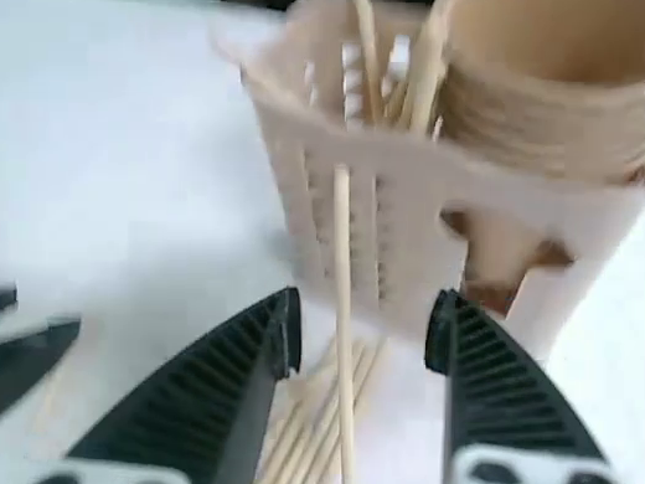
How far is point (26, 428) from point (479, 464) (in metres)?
0.263

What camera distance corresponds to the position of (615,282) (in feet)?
0.994

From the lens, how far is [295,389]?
0.279 meters

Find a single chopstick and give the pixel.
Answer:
(340, 235)

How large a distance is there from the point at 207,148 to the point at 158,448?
1.000 ft

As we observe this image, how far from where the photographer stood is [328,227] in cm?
25.1

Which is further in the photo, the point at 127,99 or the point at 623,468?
the point at 127,99

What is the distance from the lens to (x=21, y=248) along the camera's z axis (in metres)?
0.335

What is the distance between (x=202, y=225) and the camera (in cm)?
33.6

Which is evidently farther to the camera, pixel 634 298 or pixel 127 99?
pixel 127 99

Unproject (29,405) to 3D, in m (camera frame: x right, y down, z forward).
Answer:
(-0.144, 0.080, 0.283)

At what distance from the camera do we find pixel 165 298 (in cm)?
31.0

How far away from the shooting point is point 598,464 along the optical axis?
0.079 metres

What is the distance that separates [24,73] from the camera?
1.395ft

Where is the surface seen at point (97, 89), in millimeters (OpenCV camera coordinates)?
(-164, -111, 409)

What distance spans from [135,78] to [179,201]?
12.7cm

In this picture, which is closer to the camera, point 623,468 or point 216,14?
point 623,468

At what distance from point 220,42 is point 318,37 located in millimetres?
233
